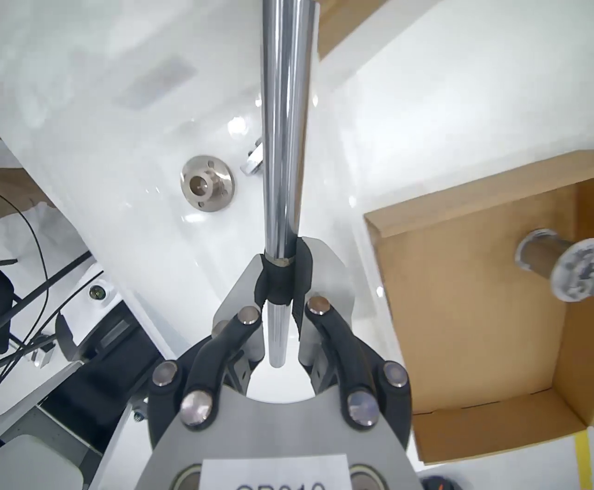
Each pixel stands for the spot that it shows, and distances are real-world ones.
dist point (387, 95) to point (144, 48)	24 centimeters
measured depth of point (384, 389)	6 centimeters
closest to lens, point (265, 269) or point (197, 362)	point (197, 362)
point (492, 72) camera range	17 centimeters
